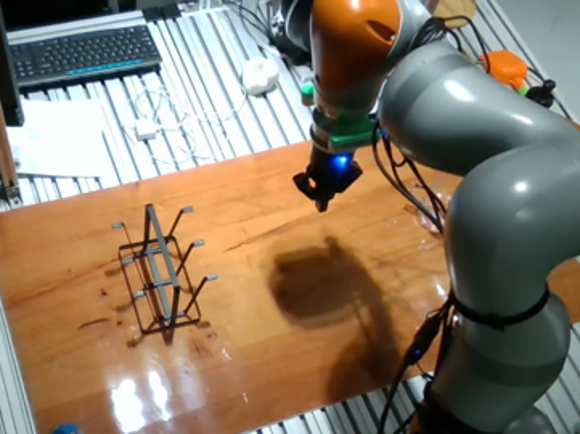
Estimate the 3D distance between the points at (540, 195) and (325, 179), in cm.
54.5
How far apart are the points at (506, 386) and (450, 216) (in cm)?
23.4
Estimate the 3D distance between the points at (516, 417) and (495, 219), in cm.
29.2
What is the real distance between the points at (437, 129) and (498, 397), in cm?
33.5
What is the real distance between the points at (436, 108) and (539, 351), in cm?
31.0
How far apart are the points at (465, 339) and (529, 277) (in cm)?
14.5
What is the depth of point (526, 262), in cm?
76.7
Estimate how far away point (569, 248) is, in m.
0.769
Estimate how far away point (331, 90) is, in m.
1.087
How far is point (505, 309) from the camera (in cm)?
81.3
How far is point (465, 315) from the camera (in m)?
0.883
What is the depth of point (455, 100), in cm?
86.2
